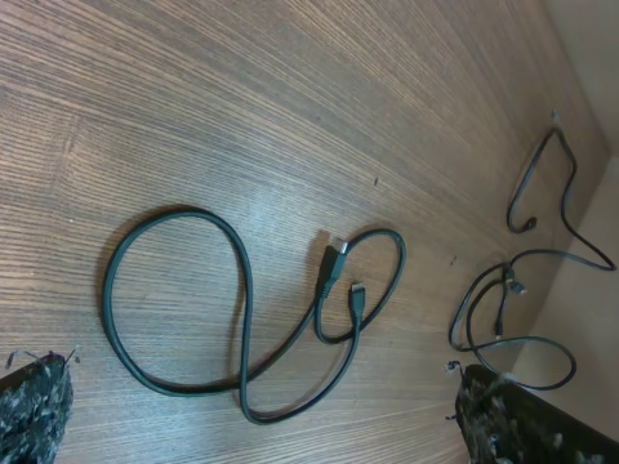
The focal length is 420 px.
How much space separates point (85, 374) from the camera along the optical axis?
0.237 meters

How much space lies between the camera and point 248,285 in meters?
0.301

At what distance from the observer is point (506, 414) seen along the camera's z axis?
8.1 centimetres

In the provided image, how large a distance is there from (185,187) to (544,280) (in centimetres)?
77.5

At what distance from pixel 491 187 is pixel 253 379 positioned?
37.2cm

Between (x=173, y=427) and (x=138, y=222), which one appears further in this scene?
(x=173, y=427)

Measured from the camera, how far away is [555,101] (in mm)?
572

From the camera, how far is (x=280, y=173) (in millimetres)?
292

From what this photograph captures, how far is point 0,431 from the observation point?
2.61 inches

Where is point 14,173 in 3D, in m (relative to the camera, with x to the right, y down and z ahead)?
(-0.136, -0.027, 0.181)

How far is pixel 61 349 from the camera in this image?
221 millimetres

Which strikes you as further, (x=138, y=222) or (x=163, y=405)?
(x=163, y=405)

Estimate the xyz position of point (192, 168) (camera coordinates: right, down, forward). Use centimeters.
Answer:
(-7.0, -3.8, 24.4)

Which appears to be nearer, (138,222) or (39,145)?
(39,145)

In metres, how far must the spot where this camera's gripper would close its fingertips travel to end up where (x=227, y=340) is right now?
0.225

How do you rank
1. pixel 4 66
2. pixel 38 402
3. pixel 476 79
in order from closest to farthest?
pixel 38 402 < pixel 4 66 < pixel 476 79

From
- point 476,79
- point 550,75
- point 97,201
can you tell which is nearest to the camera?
point 97,201

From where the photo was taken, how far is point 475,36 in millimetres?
401

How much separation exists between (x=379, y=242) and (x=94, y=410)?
0.273 m

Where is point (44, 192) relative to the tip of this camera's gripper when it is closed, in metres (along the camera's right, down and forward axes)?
(-0.119, -0.053, 0.097)

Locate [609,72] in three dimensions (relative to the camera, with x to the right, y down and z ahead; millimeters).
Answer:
(379, -203, 565)

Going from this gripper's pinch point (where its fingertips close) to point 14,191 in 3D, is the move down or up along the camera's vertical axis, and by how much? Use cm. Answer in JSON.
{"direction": "up", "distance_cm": 5.3}

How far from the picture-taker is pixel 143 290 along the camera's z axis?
0.247m

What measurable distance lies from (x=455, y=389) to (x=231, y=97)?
0.621 metres

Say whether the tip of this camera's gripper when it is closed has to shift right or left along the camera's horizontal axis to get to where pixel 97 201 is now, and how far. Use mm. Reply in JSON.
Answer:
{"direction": "left", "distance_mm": 102}

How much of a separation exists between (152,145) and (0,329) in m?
0.123
